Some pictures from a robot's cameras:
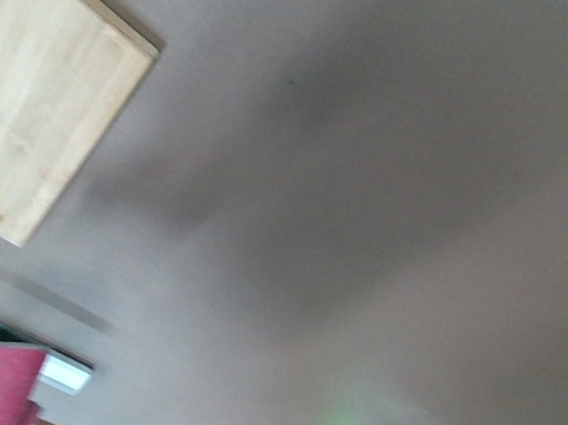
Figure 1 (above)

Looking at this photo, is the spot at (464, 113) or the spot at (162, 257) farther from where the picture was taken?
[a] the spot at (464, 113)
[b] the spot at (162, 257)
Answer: b
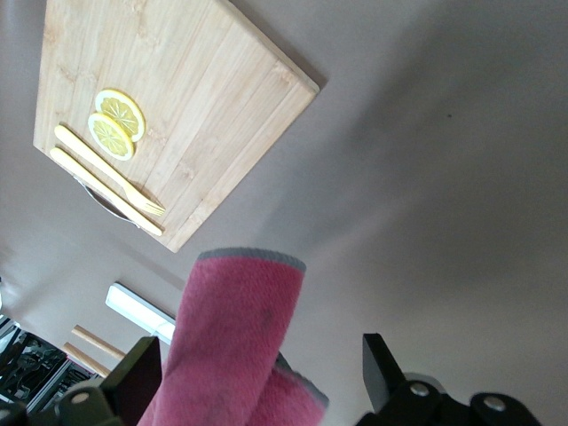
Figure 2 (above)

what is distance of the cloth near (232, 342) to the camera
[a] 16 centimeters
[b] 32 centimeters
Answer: a
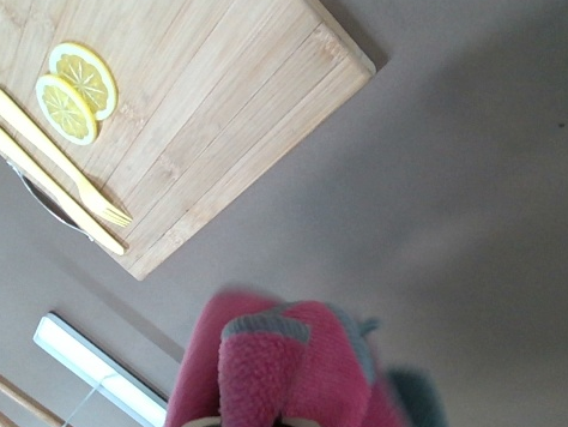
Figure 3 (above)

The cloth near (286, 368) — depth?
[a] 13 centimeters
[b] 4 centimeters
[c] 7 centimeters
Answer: a
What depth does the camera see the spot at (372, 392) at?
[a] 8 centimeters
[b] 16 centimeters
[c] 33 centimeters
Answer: b
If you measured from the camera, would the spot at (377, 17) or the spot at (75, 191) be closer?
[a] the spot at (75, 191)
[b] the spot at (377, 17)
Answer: b
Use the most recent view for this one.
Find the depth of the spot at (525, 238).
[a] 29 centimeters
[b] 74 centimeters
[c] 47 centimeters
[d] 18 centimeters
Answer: a
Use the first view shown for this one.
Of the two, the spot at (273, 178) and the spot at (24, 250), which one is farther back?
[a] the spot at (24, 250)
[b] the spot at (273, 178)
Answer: a
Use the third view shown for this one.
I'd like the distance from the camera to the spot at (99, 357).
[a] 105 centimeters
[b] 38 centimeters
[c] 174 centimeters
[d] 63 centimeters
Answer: d
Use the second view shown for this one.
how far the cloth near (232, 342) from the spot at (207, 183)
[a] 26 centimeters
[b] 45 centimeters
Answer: a
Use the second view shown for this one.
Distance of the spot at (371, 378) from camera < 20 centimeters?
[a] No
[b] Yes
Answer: b
